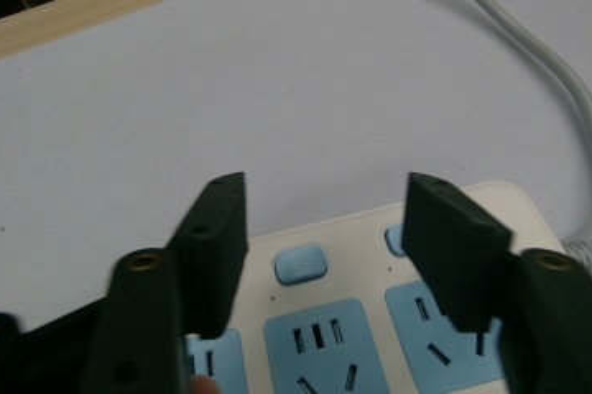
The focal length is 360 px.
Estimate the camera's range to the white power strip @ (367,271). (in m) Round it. 0.13 m
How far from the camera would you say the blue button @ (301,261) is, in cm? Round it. 13 cm
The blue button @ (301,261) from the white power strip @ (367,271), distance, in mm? 24 mm
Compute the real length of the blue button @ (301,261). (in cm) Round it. 2 cm
